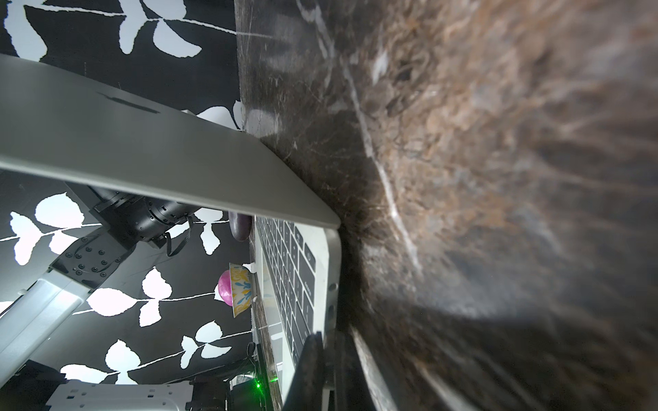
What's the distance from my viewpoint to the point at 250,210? 8.7 centimeters
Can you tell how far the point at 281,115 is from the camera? 19.9 centimeters
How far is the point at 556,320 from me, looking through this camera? 3.9 centimeters
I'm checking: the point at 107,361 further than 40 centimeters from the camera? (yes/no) Yes
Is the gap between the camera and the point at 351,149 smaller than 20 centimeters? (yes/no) Yes
